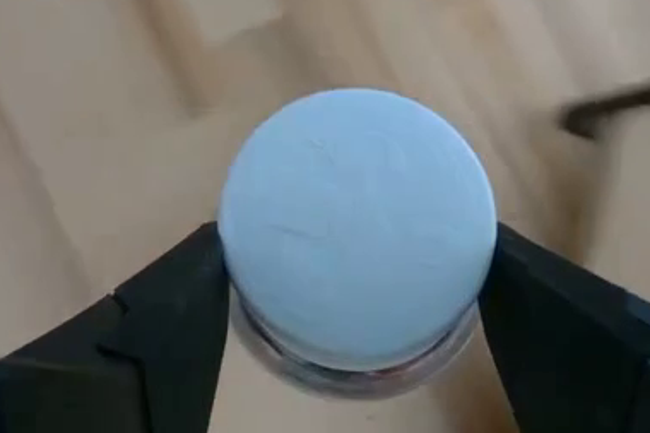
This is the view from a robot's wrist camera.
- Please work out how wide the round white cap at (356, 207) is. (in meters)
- That'd be about 0.048 meters.
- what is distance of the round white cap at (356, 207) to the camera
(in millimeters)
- Estimated at 96 millimeters.
